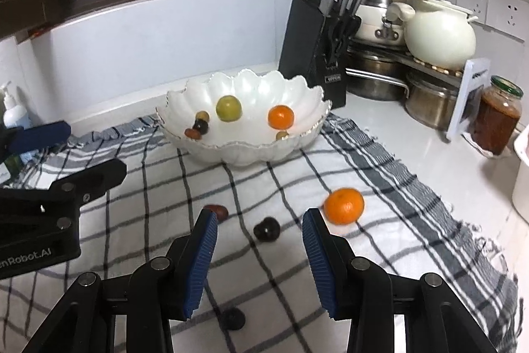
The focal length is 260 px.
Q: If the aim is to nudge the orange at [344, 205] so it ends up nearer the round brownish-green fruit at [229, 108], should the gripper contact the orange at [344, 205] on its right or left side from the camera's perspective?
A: right
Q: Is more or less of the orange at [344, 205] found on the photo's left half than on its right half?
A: less
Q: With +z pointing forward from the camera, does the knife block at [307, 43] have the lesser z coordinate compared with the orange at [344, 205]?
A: no
